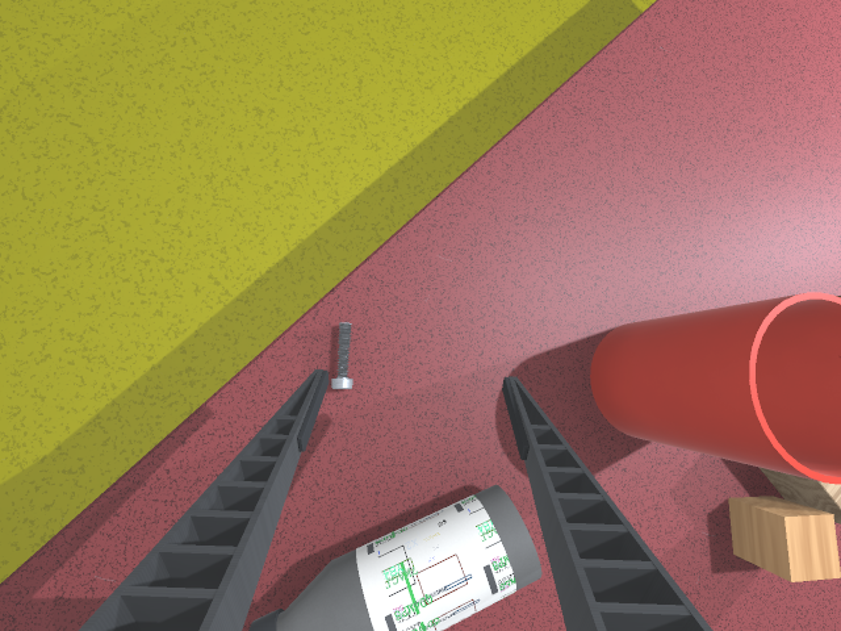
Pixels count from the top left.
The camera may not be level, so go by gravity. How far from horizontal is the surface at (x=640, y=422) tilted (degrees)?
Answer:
90 degrees.
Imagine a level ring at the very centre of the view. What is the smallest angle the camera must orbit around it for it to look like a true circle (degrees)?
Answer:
12 degrees.
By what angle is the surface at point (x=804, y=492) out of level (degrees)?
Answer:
90 degrees.
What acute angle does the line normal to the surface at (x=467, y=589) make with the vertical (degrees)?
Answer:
6 degrees.
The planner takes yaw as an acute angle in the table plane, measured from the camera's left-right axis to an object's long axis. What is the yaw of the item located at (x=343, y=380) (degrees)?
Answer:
88 degrees.
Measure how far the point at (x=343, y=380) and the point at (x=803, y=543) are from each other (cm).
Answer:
29.7 cm.
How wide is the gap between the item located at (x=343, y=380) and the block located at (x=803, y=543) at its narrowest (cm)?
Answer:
27.4 cm.
